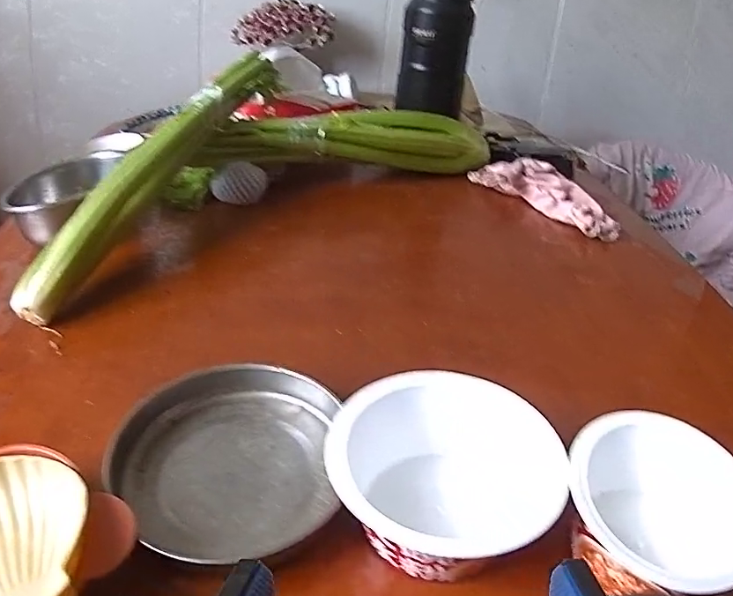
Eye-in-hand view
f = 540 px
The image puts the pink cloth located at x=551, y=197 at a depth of 61.9 cm.
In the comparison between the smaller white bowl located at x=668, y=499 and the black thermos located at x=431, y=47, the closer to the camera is the smaller white bowl.
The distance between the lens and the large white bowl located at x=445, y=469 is 27.7 cm.
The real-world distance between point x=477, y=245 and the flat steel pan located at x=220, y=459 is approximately 34.1 cm.
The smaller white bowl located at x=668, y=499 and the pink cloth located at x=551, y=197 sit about 43.6 cm from each other.
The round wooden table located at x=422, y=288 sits 45.1 cm from the camera.
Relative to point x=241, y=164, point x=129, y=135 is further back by 9.4 cm.
